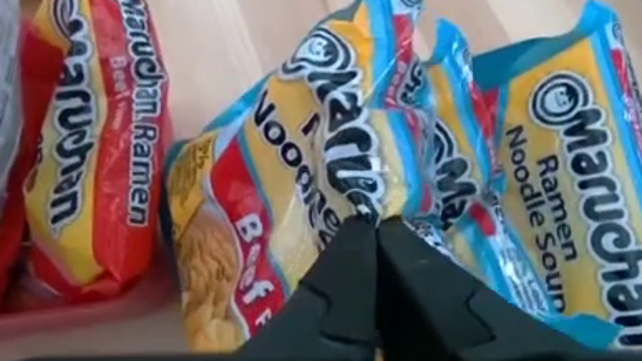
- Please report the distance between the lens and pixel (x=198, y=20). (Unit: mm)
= 310
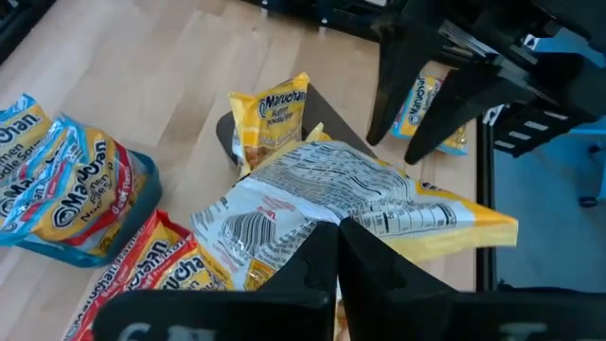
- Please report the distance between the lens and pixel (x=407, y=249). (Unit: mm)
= 121
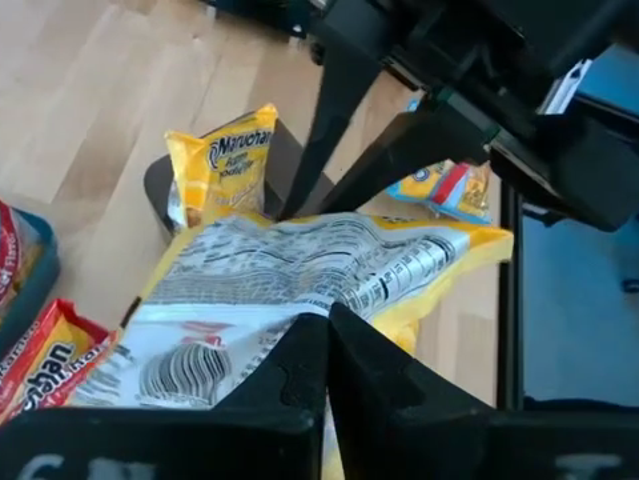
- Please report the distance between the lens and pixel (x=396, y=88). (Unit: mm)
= 568
